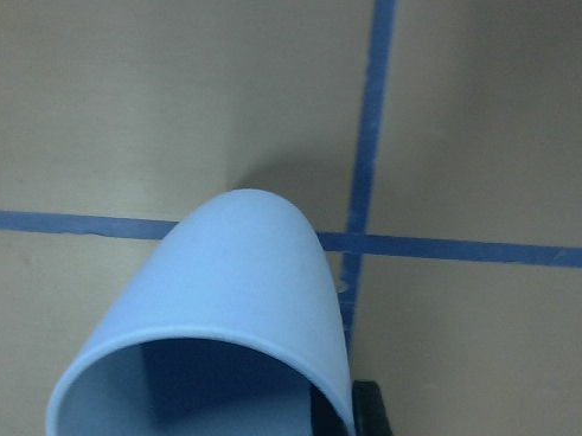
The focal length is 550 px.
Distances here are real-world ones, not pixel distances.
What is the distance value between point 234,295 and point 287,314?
0.01 m

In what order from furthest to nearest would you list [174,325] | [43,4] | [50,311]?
[50,311], [43,4], [174,325]

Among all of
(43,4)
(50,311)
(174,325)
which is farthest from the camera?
(50,311)

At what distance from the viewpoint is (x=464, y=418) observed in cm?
29.8

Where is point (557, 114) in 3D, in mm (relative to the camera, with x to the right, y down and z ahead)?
(128, -50, 263)

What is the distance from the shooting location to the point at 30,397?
0.956 ft

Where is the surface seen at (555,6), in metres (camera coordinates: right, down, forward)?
(0.122, -0.098, 0.252)

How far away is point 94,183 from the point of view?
0.27 metres

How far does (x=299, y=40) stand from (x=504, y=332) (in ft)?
0.60

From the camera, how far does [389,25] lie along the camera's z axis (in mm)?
253

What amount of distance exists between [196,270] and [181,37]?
0.15m

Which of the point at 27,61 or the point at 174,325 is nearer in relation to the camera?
the point at 174,325

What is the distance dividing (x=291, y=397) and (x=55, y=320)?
15.3 centimetres

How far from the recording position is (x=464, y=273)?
0.918ft

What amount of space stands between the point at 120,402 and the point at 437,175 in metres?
0.18

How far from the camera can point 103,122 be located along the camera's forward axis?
261 mm

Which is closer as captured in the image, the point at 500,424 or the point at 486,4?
the point at 486,4

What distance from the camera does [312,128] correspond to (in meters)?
0.26

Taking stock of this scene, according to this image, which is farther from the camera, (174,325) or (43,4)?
(43,4)

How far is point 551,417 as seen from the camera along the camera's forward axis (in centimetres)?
29.9

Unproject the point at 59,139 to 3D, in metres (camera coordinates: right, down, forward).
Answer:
(-0.109, -0.037, 0.262)

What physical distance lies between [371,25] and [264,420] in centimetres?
17.7

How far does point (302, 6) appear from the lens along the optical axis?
0.823 ft
